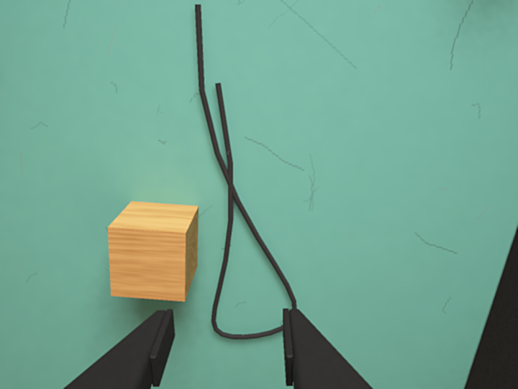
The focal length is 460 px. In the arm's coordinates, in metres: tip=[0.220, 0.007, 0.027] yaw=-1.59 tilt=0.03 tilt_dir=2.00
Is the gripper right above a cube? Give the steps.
Cube: pixel (153, 251)
Going straight down, the gripper lands at: (249, 198)
Error right in the image: about -0.047 m
Error up in the image: about -0.014 m
Image right, in the arm's axes = (cos(yaw), sin(yaw)) = (cos(-1.59), sin(-1.59)) = (-0.019, -1.000)
Image up, in the arm's axes = (-sin(yaw), cos(yaw)) = (1.000, -0.019)
Move = error right * image right + error up * image up = -0.047 * (-0.019, -1.000) + (-0.014) * (1.000, -0.019) = (-0.013, 0.047) m
Goal = tip + move = (0.220, 0.007) + (-0.013, 0.047) = (0.207, 0.054) m
Distance to move = sqrt((-0.013)^2 + 0.047^2) = 0.049 m
Lined up (within 0.02 m)? 0.049 >= 0.02, so no
